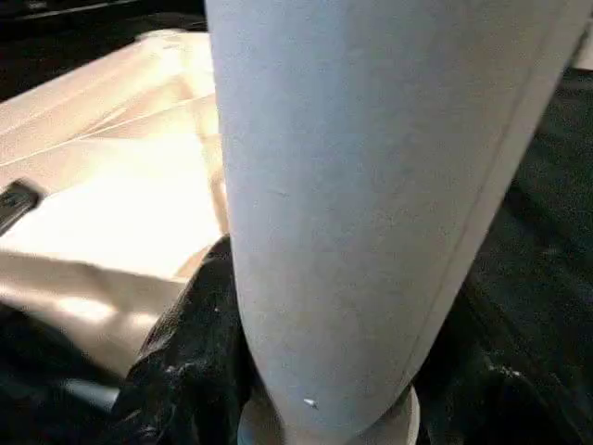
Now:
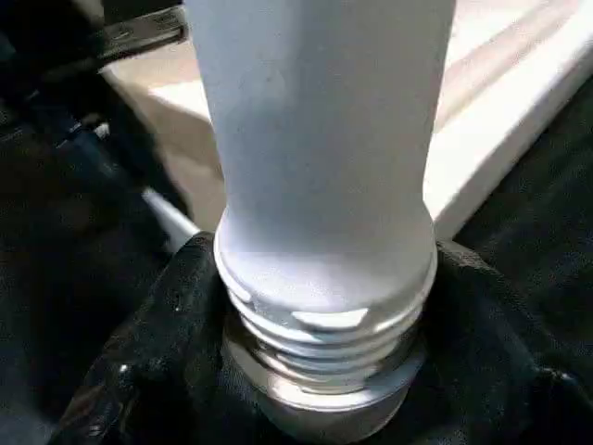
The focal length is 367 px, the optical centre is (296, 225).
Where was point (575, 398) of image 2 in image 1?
on the gripper
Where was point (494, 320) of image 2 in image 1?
on the gripper
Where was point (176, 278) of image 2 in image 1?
on the gripper
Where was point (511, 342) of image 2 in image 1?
on the gripper
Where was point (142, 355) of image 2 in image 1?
on the gripper
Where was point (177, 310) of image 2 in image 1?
on the gripper
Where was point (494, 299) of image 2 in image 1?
on the gripper
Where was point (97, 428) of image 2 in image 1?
on the gripper
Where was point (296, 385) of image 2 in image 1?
out of view
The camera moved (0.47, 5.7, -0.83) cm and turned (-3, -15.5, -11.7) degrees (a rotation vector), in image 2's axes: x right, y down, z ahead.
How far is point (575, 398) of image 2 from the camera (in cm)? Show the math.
In image 1: it moves with the camera, so can't triangulate
Depth by eye: about 5.4 cm
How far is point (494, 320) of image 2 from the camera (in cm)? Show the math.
In image 1: it moves with the camera, so can't triangulate
Depth by eye: about 6.8 cm
